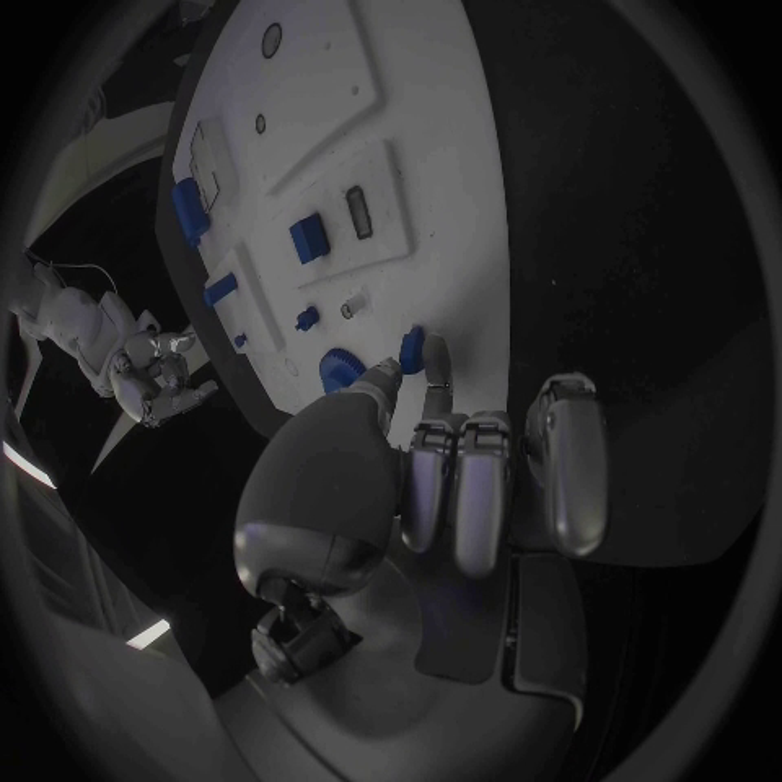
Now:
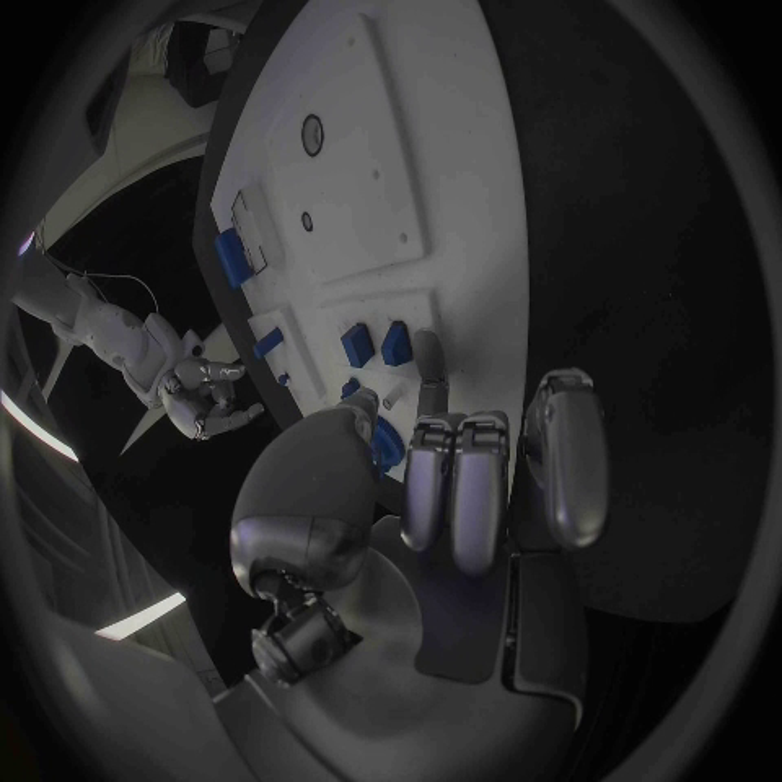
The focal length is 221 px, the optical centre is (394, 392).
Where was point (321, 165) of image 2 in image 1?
[278, 62]
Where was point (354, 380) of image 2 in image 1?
[312, 308]
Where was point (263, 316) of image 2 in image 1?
[217, 268]
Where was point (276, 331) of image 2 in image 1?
[229, 277]
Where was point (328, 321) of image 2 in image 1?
[279, 233]
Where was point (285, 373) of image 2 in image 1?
[242, 333]
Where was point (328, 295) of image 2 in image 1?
[280, 206]
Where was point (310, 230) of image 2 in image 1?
[263, 132]
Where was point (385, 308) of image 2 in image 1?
[338, 181]
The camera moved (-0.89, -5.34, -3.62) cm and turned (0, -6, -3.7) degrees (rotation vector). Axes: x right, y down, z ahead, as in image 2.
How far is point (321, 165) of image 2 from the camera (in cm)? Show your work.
Match in image 1: (278, 62)
Lens distortion: too large to triangulate
Estimated depth: about 10.4 cm
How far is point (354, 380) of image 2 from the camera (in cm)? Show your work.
Match in image 1: (312, 308)
Lens distortion: too large to triangulate
Estimated depth: about 22.2 cm
